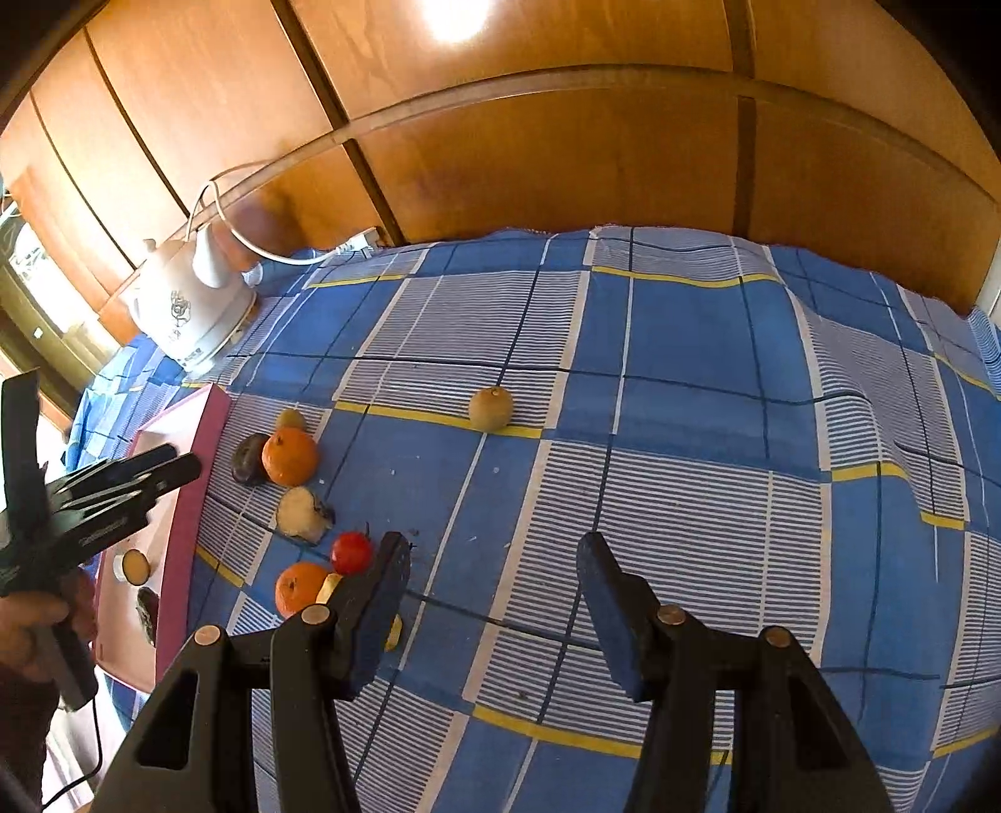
Operator: If the small yellow fruit located at x=492, y=408's image x-coordinate (increasing rightward) were mistakenly reported using the dark fruit located at x=244, y=467's, would the value be too small or too large?
a: too small
b: too large
Robot: a: too small
Operator: Tap the dark fruit located at x=244, y=467 on its left side, camera view. Does the dark fruit located at x=244, y=467 end up farther or closer, relative to the small yellow fruit located at x=492, y=408?
a: closer
b: farther
Robot: a: closer
